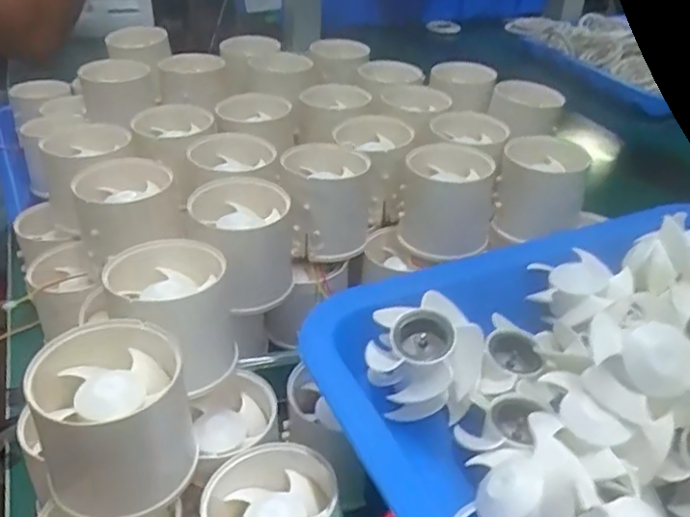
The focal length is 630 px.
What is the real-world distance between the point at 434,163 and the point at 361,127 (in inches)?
2.33

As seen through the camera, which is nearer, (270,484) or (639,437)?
(639,437)

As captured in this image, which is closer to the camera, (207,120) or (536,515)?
(536,515)

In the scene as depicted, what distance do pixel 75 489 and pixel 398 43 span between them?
926 mm

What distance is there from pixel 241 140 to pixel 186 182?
0.070 meters

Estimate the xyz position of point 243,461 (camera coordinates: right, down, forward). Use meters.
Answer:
(-0.041, 0.081, 0.252)

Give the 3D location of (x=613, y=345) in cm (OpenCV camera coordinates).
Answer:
(9.0, 2.9, 21.0)

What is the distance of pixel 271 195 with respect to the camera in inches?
13.18

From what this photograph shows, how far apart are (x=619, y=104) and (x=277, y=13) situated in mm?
480

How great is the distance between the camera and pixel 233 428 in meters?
0.278

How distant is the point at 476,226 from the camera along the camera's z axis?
38.3 cm

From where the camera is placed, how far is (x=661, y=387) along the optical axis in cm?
20.3

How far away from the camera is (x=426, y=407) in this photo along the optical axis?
0.802 ft

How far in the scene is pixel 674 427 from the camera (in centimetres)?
20.9

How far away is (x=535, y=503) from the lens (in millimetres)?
190

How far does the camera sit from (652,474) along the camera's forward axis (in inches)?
8.05

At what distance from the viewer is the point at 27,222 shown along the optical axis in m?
0.393

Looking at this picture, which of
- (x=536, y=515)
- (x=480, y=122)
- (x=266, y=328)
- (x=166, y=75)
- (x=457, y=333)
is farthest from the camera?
(x=166, y=75)

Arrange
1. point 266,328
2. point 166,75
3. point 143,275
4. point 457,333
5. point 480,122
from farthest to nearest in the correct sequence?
point 166,75, point 480,122, point 266,328, point 143,275, point 457,333

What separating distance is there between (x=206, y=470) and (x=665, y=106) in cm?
72.6

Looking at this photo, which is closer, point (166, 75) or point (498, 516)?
point (498, 516)

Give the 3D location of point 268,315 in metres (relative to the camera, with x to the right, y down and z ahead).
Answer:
(-0.045, 0.034, 0.369)

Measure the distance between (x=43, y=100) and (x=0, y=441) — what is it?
326 millimetres
